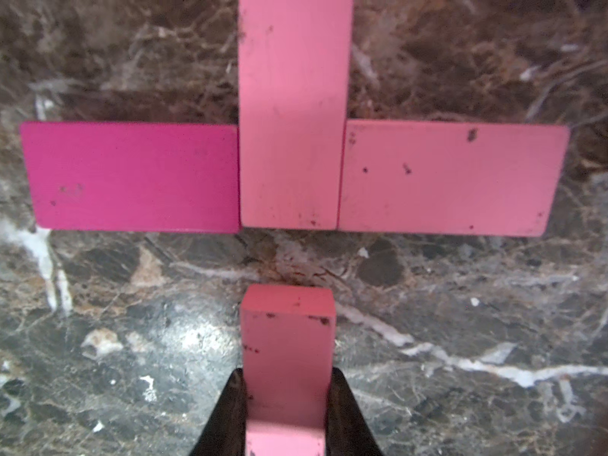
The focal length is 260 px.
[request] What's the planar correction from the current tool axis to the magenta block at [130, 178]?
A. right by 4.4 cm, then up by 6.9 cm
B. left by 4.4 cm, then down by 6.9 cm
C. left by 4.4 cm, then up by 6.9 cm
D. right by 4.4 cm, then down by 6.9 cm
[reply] C
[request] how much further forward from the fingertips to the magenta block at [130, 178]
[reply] 0.9 cm.
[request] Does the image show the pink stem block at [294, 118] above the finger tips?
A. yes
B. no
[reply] A
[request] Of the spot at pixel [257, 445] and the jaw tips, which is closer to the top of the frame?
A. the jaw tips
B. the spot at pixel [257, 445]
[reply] A
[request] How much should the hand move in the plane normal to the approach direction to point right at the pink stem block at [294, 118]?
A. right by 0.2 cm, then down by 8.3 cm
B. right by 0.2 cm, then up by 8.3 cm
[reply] B
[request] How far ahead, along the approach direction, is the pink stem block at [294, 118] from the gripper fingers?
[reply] 1.2 cm.
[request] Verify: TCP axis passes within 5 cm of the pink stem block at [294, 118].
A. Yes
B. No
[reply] B
